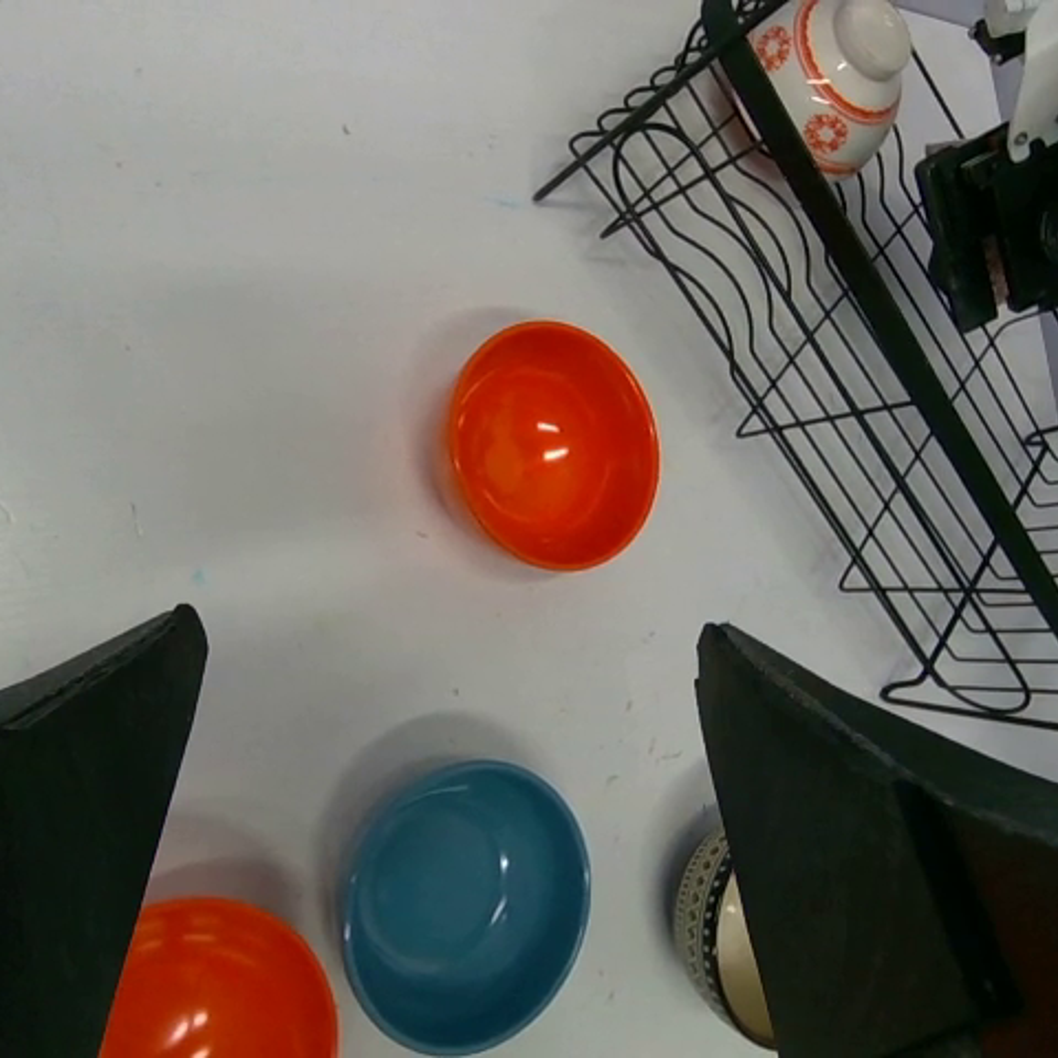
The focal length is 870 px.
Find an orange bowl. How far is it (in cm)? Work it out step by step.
Position in the image: (552, 428)
Edge pixels: (553, 322), (553, 569)
Span in pixels = 569 - 322 = 247 px
Physical span ~ 11.0 cm
Depth = focal length * physical span / span in pixels = 870 * 11.0 / 247 = 38.7 cm
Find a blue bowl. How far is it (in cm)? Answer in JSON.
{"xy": [468, 887], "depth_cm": 39.3}
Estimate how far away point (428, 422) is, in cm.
41.4
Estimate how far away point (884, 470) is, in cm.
58.3
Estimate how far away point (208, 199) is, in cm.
37.0
